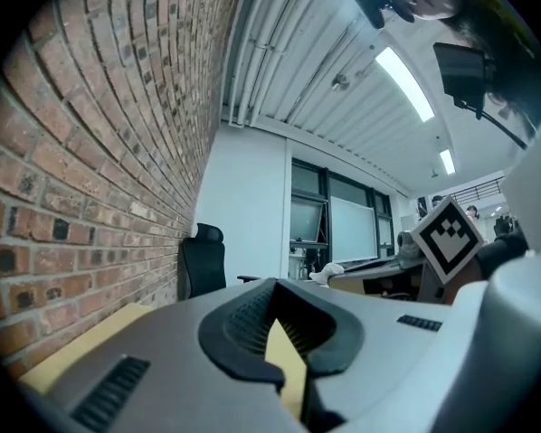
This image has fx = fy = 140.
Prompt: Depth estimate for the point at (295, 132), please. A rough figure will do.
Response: 198cm

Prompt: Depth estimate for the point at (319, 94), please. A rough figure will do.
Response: 137cm

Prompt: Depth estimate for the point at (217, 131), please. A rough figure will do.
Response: 163cm

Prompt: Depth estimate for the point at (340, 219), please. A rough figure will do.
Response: 250cm

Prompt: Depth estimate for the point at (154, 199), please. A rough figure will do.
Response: 51cm

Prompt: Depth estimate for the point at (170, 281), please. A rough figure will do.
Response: 78cm

